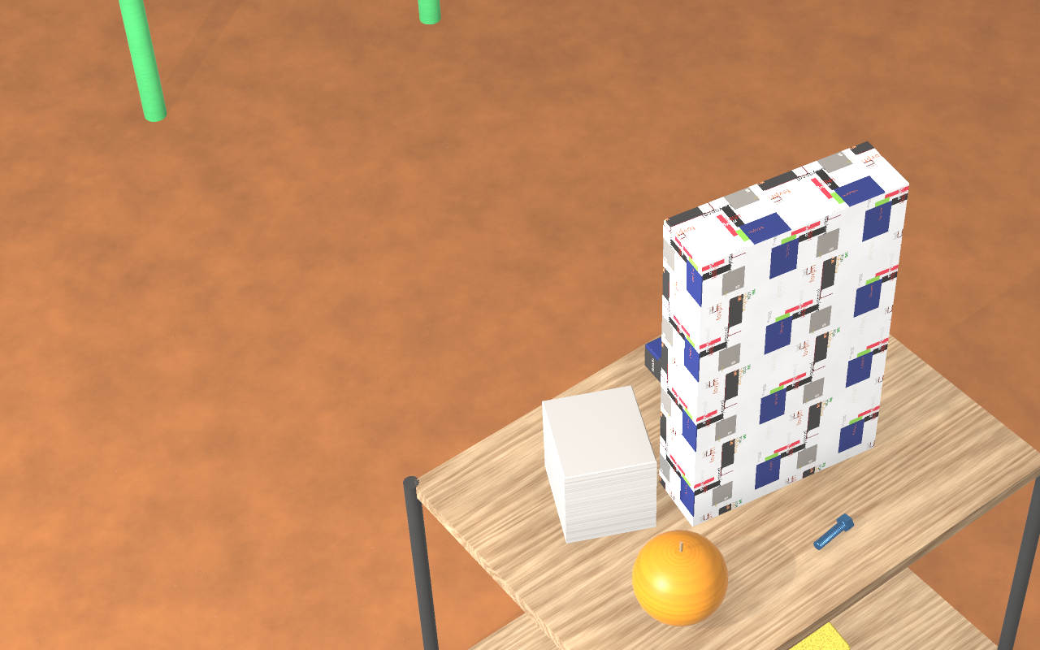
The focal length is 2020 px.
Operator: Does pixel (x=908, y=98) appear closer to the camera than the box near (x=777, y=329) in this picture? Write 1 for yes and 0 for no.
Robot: 0
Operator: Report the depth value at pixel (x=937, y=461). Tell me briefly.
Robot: Relative to the camera, pixel (x=937, y=461) sits at a depth of 1.69 meters.
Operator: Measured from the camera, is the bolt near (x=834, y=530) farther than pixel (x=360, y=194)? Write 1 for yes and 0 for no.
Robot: 0
